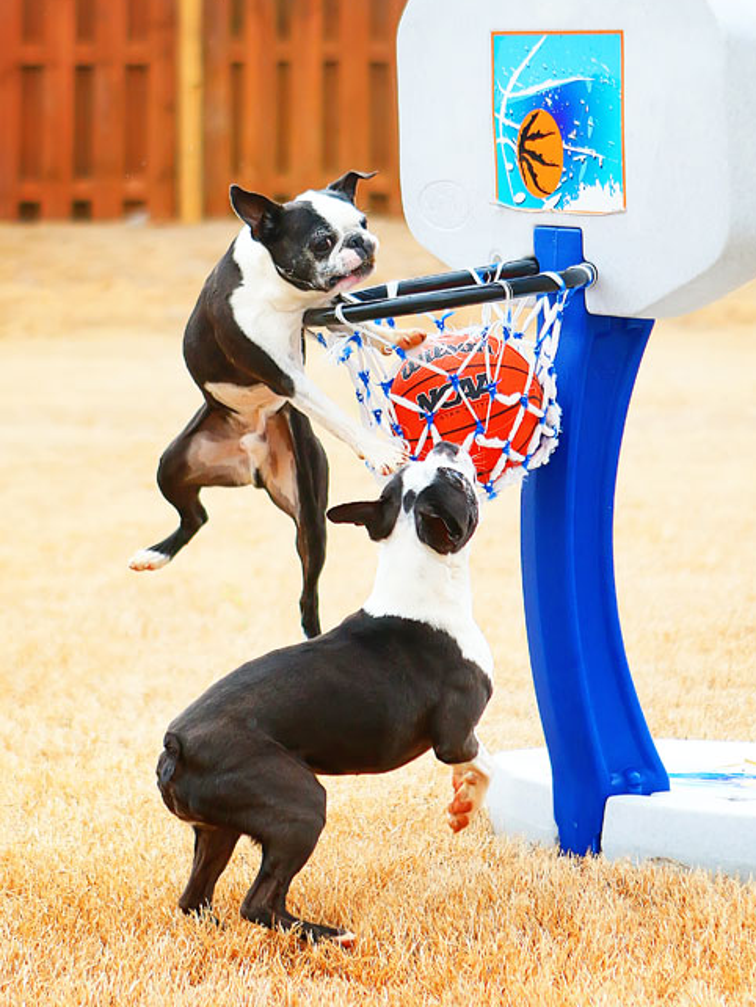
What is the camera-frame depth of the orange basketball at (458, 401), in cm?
548.4
